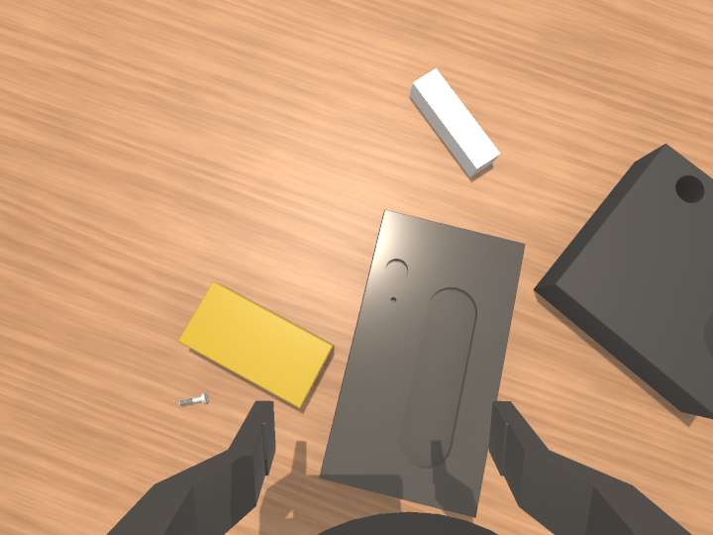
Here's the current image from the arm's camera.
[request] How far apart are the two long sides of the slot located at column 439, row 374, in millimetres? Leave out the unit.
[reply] 37
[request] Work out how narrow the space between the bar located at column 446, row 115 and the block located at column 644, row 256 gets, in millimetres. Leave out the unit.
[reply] 89
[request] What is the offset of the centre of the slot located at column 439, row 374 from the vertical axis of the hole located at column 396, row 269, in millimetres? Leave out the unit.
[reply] 82
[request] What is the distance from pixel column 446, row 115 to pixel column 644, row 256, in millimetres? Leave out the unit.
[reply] 178
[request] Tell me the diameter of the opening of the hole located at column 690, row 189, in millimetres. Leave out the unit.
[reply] 22
